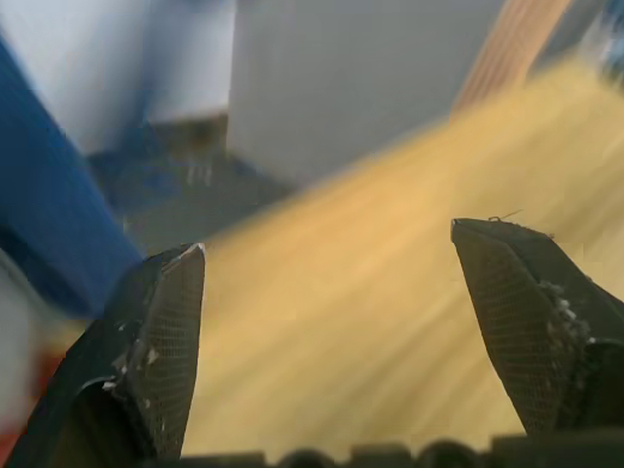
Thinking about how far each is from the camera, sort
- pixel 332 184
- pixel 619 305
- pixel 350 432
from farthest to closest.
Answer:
pixel 332 184 > pixel 350 432 > pixel 619 305

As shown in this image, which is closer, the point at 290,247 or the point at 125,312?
the point at 125,312

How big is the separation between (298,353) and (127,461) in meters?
0.17

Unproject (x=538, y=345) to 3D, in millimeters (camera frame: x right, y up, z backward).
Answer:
(34, -17, -72)

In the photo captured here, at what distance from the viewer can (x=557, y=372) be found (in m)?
0.07

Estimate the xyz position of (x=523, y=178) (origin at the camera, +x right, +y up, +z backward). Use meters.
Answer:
(0.156, 0.041, -0.350)

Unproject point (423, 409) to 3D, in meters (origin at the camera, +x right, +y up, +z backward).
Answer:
(0.053, -0.084, -0.230)

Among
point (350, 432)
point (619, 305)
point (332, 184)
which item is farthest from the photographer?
point (332, 184)

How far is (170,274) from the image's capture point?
0.265 feet

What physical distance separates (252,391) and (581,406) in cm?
16.9

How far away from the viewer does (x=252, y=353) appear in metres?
0.23

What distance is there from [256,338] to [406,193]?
14.7 cm

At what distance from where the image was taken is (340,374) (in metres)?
0.23

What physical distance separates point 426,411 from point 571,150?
0.27 metres

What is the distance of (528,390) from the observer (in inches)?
3.01

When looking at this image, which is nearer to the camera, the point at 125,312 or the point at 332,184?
the point at 125,312

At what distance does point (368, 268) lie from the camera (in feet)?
0.90

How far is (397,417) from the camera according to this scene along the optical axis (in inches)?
8.83

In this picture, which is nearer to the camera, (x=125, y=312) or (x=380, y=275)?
(x=125, y=312)

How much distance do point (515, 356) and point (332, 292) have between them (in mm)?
182

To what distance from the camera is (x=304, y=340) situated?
23.8 cm

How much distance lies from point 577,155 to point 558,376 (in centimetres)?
37.6

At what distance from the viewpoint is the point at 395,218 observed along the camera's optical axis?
0.30 metres
